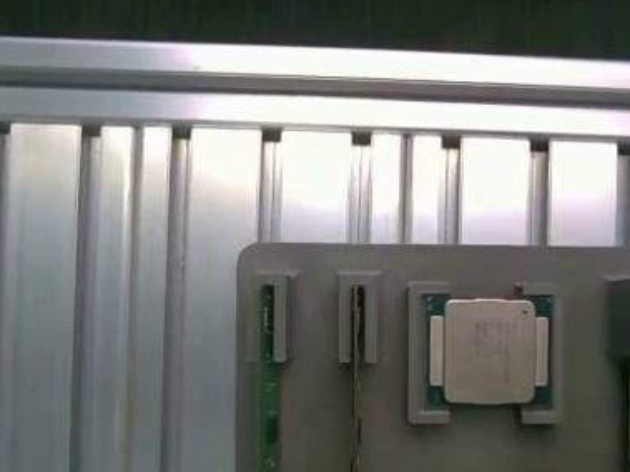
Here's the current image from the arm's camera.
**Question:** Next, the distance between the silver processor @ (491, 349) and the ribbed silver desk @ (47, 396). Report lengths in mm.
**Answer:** A string stretched from the silver processor @ (491, 349) to the ribbed silver desk @ (47, 396) would measure 192 mm.

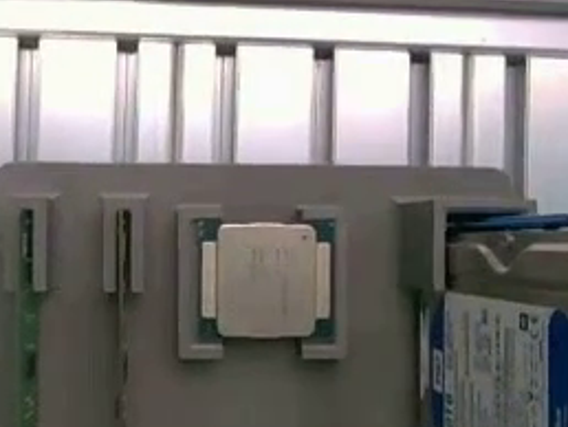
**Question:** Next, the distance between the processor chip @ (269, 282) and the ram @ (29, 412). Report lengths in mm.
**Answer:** A string stretched from the processor chip @ (269, 282) to the ram @ (29, 412) would measure 103 mm.

